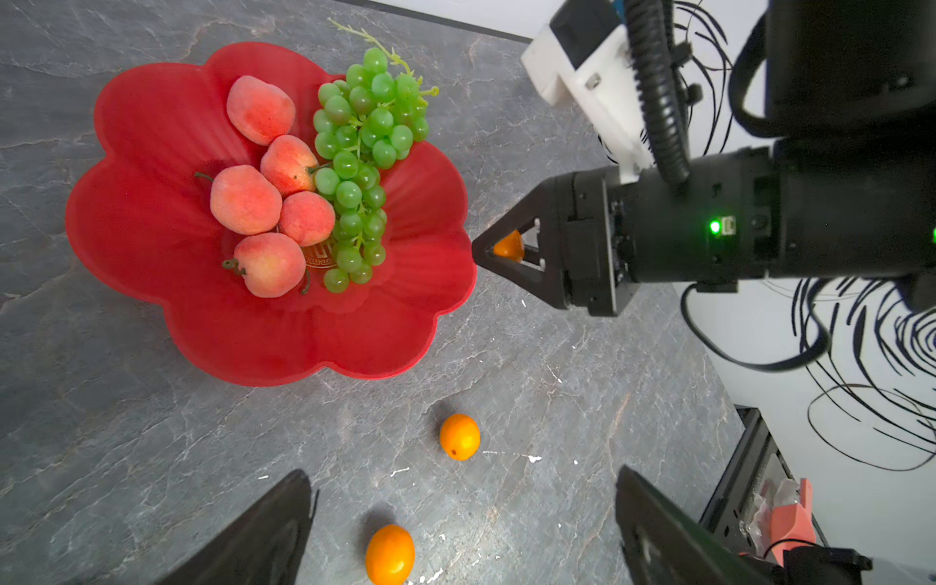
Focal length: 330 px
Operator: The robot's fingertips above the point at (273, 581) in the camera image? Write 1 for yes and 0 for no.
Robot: 1
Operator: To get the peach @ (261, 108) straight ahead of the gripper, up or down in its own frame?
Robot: up
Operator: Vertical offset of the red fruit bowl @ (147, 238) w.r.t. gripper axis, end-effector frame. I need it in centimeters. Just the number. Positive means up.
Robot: 2.8
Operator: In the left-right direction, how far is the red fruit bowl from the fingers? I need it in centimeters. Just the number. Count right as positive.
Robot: -19.0
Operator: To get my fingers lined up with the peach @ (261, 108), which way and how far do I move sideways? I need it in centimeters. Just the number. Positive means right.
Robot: -14.5
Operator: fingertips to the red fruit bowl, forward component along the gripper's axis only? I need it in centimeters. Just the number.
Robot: 12.8
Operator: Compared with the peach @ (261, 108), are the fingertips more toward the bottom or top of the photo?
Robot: bottom
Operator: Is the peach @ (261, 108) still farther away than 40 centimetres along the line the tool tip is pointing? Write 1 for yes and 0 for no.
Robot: 0
